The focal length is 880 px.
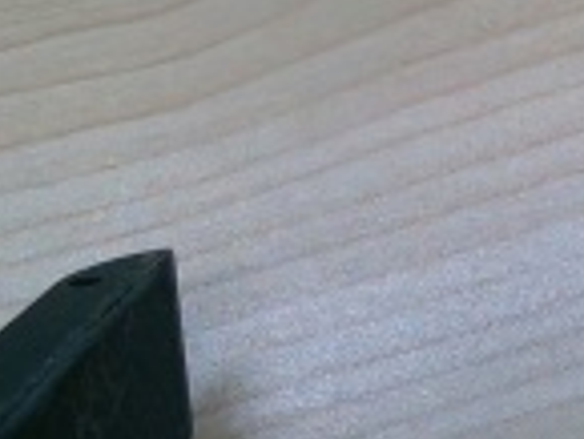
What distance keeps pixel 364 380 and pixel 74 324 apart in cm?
4.1

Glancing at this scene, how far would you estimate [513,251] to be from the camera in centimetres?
11.1

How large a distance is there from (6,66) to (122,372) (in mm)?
74

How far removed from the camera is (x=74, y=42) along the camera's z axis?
0.139 meters

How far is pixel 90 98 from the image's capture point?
133 mm

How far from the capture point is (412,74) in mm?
127

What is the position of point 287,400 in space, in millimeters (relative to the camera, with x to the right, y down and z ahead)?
(0, 22, 105)

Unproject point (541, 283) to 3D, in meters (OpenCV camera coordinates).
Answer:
(0.032, 0.008, 0.108)

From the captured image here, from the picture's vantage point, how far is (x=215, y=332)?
0.111 meters

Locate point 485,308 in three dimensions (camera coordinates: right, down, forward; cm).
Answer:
(2.4, 1.1, 10.7)

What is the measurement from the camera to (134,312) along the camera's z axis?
81 mm

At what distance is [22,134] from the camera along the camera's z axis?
131mm

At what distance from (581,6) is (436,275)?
2.02 inches

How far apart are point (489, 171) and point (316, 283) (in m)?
0.028

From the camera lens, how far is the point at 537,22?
0.130m

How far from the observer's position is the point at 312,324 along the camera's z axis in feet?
0.360

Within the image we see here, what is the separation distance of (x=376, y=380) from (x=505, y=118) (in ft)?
0.139
